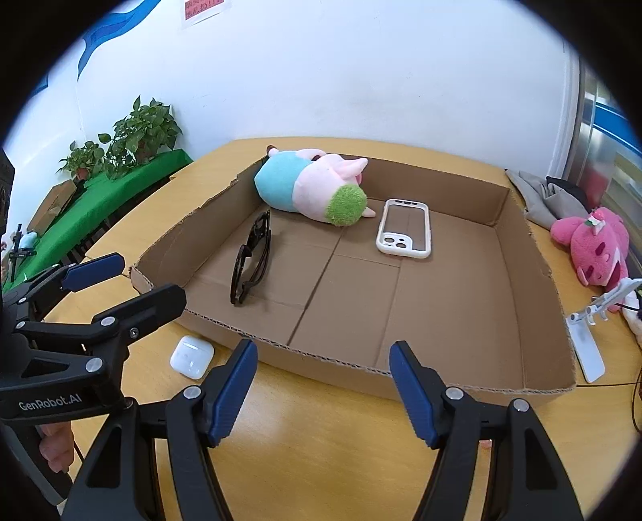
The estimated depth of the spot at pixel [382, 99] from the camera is 64.4 centimeters.
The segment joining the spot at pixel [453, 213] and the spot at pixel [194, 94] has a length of 113.0 centimeters.
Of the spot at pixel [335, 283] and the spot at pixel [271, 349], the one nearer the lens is the spot at pixel [271, 349].
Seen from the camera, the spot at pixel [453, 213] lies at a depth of 37.9 centimeters.
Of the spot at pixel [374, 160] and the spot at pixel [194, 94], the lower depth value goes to the spot at pixel [374, 160].
